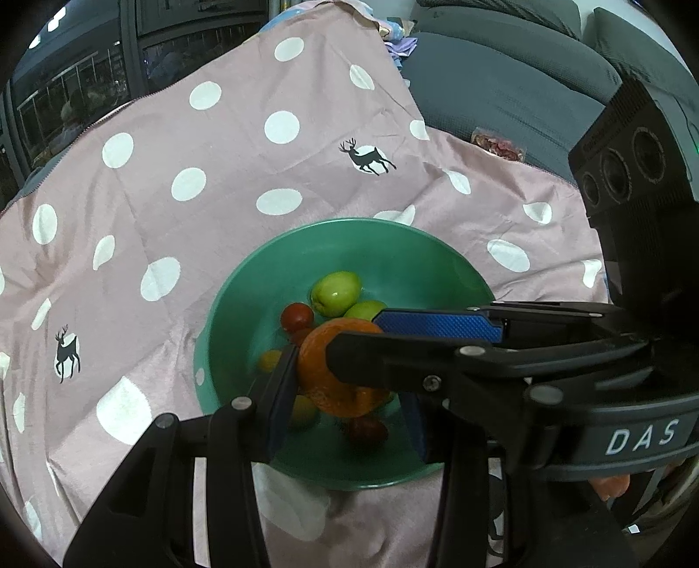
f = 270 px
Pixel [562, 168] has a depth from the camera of 41.0 cm.
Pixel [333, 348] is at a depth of 8.6 cm.
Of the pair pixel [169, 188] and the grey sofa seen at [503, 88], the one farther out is the grey sofa seen at [503, 88].
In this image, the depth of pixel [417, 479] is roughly 13.9 cm.
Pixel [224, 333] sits 17.8 cm from the camera.
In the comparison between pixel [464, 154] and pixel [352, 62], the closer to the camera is pixel [352, 62].
